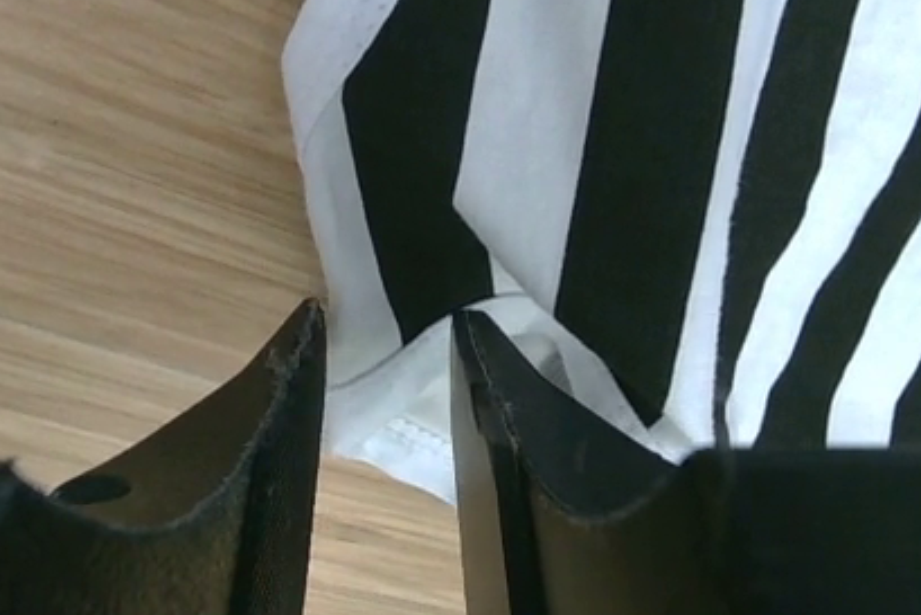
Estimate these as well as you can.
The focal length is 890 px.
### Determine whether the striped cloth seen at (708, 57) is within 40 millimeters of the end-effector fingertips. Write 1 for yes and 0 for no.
0

